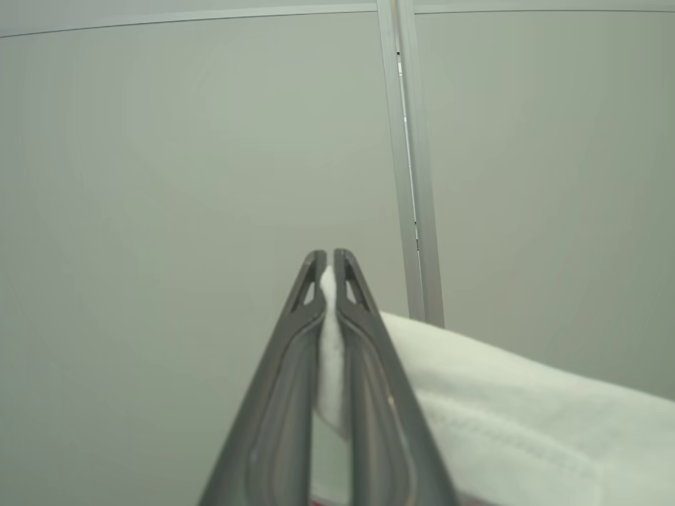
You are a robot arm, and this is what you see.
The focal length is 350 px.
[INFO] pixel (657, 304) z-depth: 75.1cm
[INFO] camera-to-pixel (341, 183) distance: 67.5cm
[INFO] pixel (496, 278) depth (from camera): 71.7cm
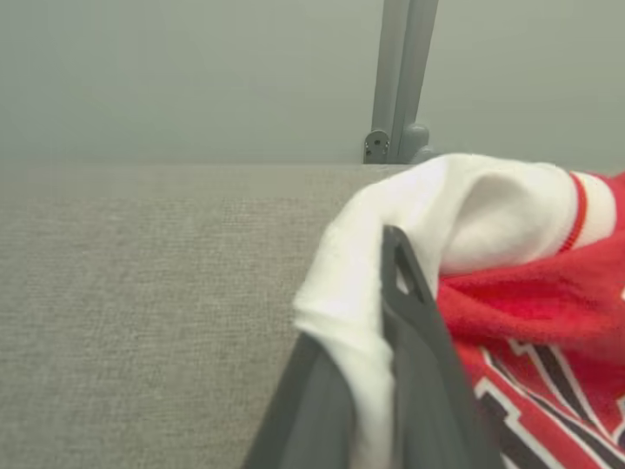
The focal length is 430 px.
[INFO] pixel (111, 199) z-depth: 25.9cm
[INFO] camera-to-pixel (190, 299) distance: 19.6cm
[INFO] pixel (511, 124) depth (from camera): 60.4cm
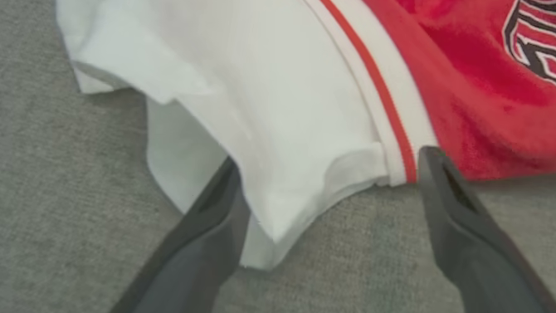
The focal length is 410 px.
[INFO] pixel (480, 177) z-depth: 12.5cm
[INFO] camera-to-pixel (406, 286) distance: 11.5cm
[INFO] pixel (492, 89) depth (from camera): 13.6cm
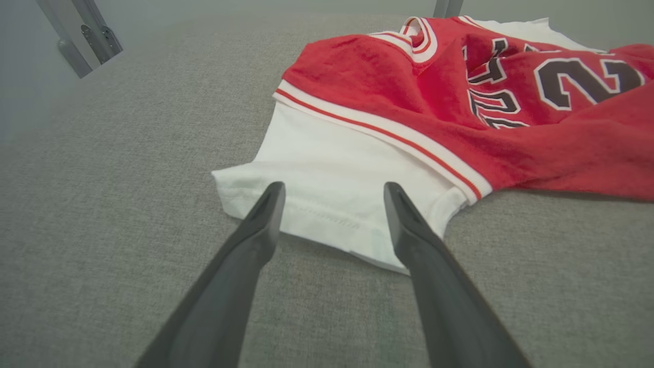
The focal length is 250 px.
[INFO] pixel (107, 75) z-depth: 25.8cm
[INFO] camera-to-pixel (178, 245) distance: 13.6cm
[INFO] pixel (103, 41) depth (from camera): 74.5cm
